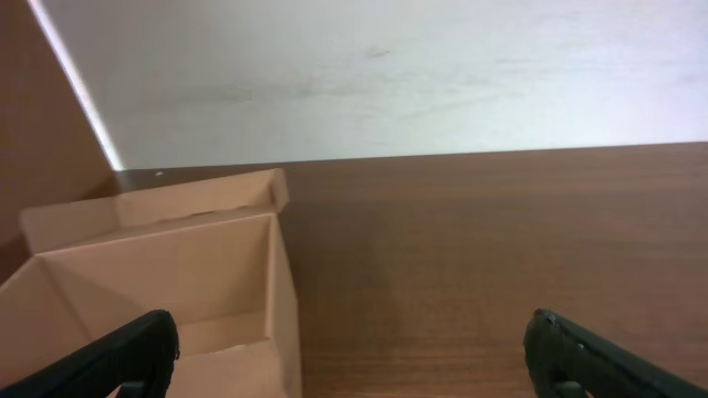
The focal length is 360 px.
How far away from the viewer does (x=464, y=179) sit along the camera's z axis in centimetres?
51.3

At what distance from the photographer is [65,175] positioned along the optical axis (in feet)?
1.947

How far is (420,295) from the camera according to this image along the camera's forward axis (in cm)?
32.9

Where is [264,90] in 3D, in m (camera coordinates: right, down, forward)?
(-0.151, -0.183, 0.595)

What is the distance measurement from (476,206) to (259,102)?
0.391 meters

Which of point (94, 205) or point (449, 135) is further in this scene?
point (449, 135)

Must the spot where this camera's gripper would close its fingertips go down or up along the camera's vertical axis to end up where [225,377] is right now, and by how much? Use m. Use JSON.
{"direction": "down", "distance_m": 0.062}

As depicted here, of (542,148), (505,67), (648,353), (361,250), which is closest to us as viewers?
(648,353)

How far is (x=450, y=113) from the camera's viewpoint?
1.898ft

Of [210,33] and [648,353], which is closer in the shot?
[648,353]

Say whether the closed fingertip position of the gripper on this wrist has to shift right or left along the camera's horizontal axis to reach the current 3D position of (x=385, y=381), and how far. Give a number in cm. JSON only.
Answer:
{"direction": "right", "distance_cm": 2.3}

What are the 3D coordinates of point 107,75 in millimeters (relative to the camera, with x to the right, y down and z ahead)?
(-427, -214, 613)

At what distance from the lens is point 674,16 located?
478mm

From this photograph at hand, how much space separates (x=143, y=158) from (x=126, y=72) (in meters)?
0.163

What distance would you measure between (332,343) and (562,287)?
210 mm

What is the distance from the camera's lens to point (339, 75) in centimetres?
56.9

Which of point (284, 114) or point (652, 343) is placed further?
point (284, 114)

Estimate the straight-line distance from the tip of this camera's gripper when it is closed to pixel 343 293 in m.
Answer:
0.252

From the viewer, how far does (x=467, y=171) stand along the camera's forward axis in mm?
532

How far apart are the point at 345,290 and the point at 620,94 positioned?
1.677 feet

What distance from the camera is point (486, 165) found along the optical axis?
549mm

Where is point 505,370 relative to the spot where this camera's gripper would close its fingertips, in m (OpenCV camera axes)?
(0.109, 0.090, 0.162)

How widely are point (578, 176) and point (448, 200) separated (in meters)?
0.191

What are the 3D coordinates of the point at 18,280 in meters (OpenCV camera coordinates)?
(-0.244, 0.058, 0.257)

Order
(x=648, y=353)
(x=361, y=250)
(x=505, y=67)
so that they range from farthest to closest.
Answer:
(x=505, y=67)
(x=361, y=250)
(x=648, y=353)

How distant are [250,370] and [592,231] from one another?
37.4 centimetres

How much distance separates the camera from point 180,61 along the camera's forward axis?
586mm
